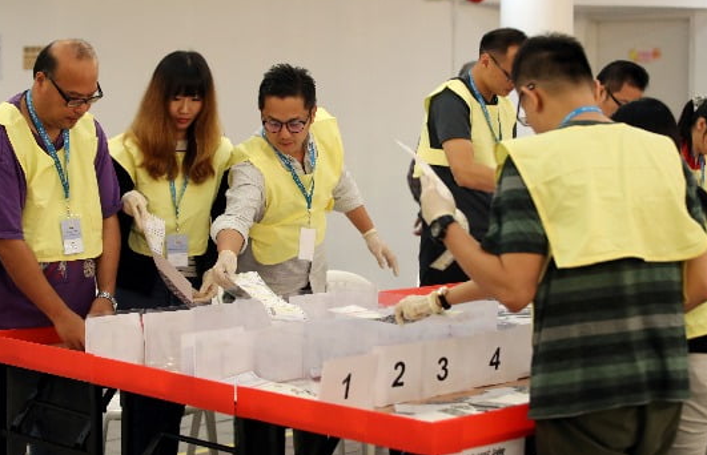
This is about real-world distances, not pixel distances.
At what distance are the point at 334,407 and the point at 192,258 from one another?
52.9 inches

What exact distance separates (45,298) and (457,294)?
3.44ft

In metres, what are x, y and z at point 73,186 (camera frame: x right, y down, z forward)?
(-0.72, -0.10, 3.13)

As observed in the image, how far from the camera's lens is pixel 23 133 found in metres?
3.03

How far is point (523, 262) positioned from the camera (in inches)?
81.9

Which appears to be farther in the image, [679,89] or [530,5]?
[679,89]

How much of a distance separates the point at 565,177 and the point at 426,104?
1.78 metres

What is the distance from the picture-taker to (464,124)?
3719 millimetres

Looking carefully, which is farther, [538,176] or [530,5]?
[530,5]

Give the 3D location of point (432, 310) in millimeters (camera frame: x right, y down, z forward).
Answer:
(173, 183, 2675)

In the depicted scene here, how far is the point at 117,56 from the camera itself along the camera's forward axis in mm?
6473

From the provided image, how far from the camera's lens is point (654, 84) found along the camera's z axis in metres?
8.23

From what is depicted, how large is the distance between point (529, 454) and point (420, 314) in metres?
0.50

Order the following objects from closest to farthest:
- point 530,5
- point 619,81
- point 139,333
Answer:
point 139,333
point 619,81
point 530,5

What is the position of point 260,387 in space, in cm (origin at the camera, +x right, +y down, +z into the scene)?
(-19, 33, 254)

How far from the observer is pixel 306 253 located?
3512 millimetres

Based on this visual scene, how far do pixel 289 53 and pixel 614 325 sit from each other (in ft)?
16.3

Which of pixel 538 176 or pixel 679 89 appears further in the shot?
pixel 679 89

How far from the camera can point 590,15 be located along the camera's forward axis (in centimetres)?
805

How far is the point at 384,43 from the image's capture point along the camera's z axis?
23.2 feet

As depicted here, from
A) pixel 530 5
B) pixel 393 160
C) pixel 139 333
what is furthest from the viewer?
pixel 393 160

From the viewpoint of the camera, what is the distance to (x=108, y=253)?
10.7 feet

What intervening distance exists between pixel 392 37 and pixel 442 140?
3.48 m
